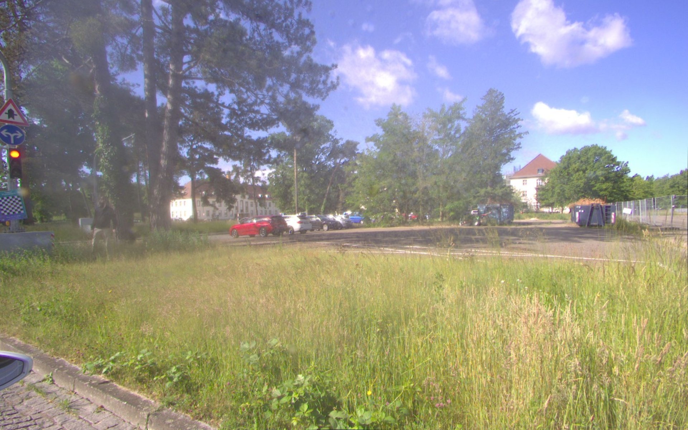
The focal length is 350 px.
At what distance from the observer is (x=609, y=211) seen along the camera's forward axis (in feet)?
83.7

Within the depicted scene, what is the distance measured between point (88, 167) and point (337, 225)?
30.4 m

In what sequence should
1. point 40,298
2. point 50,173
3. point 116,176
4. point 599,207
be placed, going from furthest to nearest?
1. point 50,173
2. point 599,207
3. point 116,176
4. point 40,298

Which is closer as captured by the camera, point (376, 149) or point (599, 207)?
point (599, 207)

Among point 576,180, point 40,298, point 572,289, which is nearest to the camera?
point 572,289

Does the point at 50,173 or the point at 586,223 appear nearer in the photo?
the point at 586,223

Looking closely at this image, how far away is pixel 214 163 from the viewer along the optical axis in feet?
140

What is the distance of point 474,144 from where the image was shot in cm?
2748

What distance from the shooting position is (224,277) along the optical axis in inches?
226

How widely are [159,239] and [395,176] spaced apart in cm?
2196

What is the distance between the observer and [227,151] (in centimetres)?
1717

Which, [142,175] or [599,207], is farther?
[142,175]

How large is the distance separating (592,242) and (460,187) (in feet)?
50.6

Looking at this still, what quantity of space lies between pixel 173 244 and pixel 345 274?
22.8 ft

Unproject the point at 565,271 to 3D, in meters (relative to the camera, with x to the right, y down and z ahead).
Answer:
(3.45, 0.75, 5.50)

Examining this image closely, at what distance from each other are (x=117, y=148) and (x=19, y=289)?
8.36 metres

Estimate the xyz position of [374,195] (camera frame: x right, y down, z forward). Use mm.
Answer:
(2684, -2277, 31644)

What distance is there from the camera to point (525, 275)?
16.1ft

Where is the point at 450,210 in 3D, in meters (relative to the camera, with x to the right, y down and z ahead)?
(8.99, -0.91, 29.71)

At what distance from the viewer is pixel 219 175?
4518cm

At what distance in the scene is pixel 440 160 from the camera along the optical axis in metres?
27.6

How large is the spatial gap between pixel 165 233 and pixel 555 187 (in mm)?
73612

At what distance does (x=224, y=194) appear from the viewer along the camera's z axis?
40.1 metres
